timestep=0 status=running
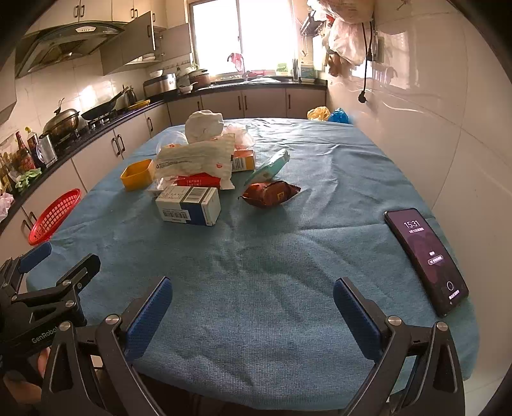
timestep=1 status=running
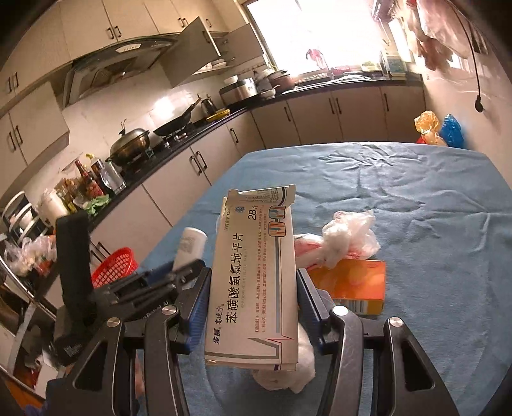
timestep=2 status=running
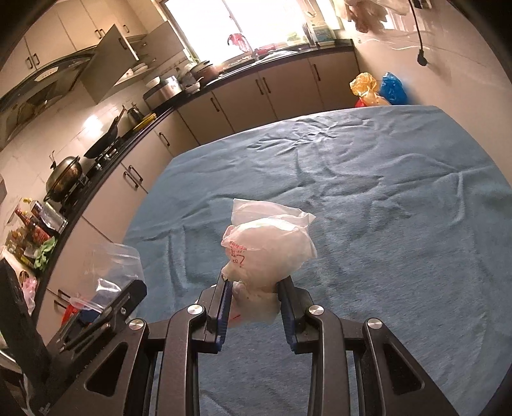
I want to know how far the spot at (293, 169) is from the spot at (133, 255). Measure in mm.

About 228 mm

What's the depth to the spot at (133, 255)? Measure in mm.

About 163 mm

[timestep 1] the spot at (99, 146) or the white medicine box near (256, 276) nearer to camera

The white medicine box near (256, 276)

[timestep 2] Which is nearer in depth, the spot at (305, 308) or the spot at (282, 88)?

The spot at (305, 308)

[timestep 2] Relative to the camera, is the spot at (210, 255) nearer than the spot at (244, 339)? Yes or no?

No

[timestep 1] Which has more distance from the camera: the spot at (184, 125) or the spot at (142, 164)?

The spot at (184, 125)

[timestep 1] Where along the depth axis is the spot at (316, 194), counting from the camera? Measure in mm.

About 309 mm

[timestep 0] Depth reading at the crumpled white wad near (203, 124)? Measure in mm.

About 269 mm

